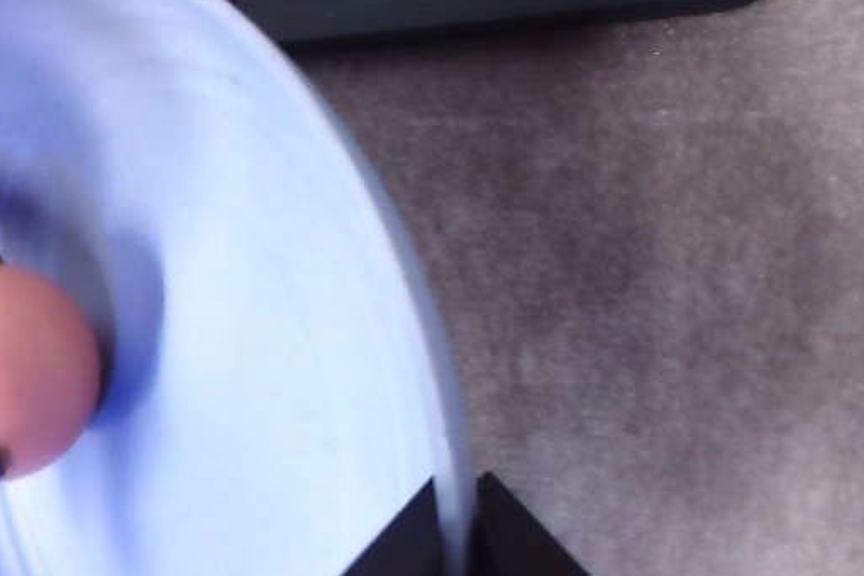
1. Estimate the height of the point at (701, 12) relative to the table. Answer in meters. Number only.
0.000
